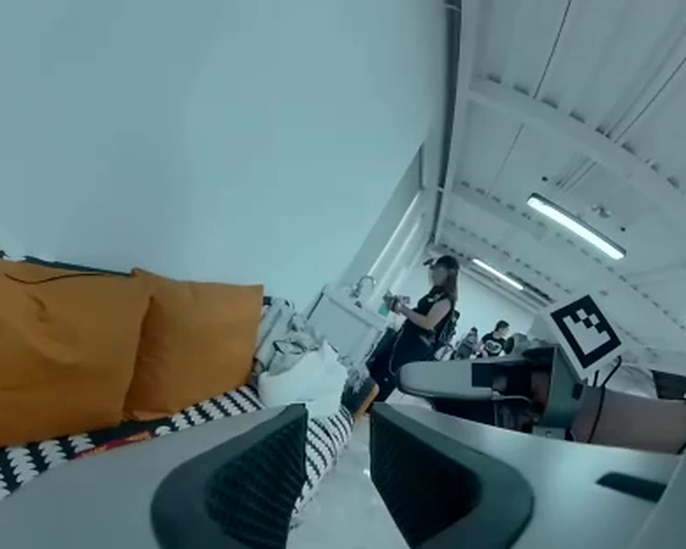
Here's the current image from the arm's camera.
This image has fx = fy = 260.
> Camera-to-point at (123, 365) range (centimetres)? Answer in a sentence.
I'd estimate 41.6 centimeters.
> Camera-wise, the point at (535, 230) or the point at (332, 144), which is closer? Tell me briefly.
The point at (332, 144).
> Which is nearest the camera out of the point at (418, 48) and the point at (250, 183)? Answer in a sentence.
I'd say the point at (250, 183).
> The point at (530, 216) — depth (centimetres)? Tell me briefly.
About 319.8 centimeters from the camera.
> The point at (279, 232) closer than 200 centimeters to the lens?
Yes.
